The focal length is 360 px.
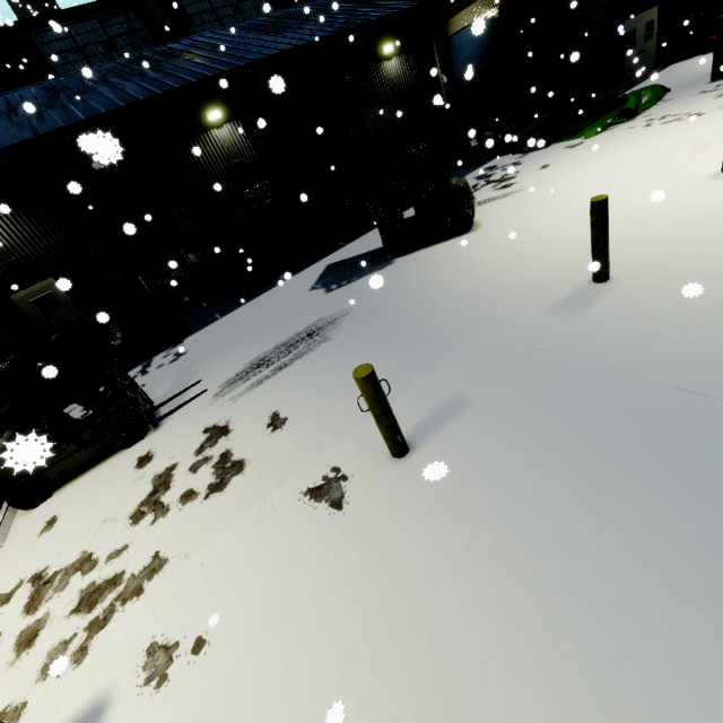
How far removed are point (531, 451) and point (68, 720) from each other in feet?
14.9

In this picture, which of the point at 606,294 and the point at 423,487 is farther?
the point at 606,294

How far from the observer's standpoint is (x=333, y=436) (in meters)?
4.80

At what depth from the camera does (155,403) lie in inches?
310

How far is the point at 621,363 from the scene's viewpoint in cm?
382

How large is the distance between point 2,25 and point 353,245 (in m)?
15.0

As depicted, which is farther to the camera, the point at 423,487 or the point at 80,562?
the point at 80,562

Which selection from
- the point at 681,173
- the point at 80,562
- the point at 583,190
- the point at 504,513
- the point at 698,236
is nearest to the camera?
the point at 504,513

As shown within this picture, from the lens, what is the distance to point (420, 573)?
2875 millimetres

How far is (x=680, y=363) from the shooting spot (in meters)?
3.55

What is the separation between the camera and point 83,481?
631 centimetres

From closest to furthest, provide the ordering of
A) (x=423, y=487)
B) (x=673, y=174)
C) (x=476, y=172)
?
1. (x=423, y=487)
2. (x=673, y=174)
3. (x=476, y=172)

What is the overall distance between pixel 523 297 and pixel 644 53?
2085 cm

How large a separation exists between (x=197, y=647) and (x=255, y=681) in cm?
71

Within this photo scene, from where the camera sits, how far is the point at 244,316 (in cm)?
1055

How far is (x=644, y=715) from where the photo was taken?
1.89m

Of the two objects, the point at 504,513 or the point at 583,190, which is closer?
the point at 504,513

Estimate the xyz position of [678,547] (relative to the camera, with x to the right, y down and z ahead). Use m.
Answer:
(2.11, 1.24, 2.41)

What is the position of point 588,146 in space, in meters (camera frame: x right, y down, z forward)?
(7.30, -6.93, 11.65)

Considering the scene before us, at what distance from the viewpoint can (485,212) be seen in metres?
10.1

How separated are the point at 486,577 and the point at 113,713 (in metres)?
3.14

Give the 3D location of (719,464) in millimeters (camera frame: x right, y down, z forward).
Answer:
(2679, 775, 2709)

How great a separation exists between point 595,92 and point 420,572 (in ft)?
68.1
